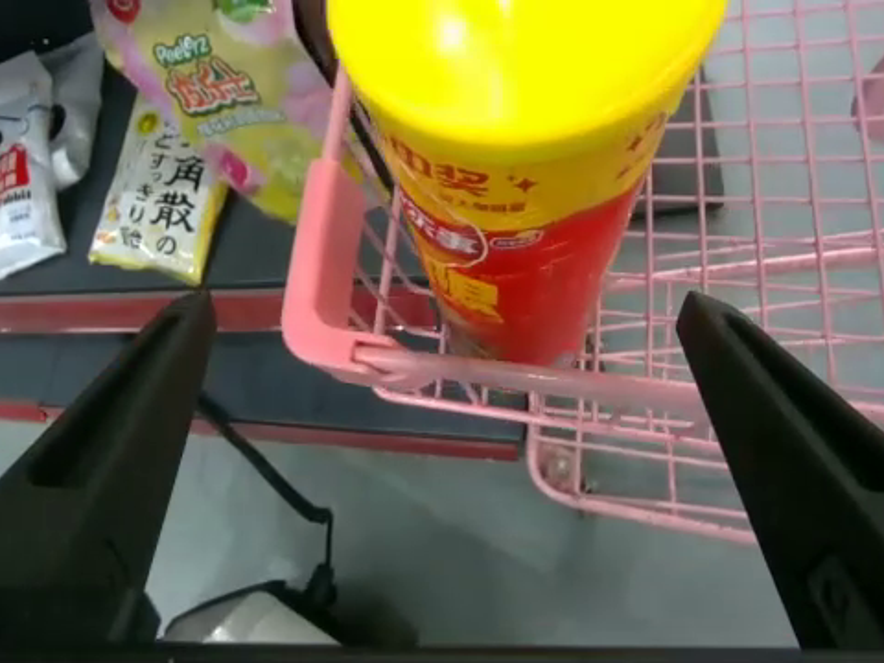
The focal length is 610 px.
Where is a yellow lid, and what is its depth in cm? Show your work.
Position in the image: (503, 74)
Edge pixels: (350, 79), (687, 79)
Apparent size = 687 − 350 = 337 px
Actual size ≈ 5.4 cm
Depth = focal length × actual size / apparent size = 610 × 5.4 / 337 = 9.8 cm
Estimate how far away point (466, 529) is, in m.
0.86
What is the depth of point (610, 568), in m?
0.79
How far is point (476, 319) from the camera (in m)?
0.18
